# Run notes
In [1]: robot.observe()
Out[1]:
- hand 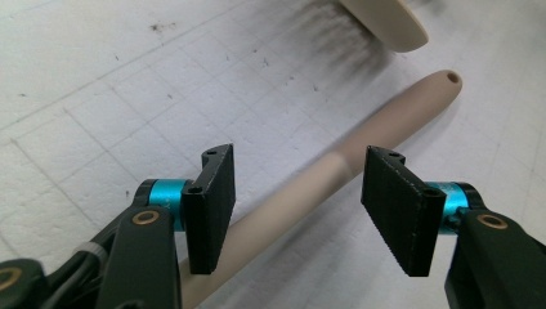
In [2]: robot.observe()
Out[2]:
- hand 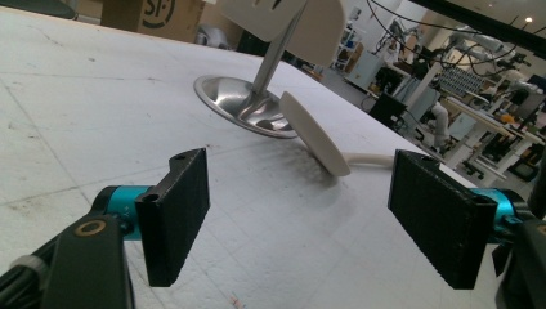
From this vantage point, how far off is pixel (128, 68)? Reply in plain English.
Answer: Roughly 29.4 cm from the viewpoint.
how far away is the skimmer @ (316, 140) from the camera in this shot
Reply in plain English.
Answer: It's roughly 24.5 cm from the lens.
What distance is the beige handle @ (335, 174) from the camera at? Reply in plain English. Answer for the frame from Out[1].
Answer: Its depth is about 10.9 cm.
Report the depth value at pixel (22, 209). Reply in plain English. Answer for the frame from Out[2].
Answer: Somewhere near 12.9 cm.
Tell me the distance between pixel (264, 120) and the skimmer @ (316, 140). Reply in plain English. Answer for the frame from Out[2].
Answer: Just about 10.0 cm.
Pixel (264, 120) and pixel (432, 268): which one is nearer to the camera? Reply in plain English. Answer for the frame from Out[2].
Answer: Pixel (432, 268) is closer to the camera.
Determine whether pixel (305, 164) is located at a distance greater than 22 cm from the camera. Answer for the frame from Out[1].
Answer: No.
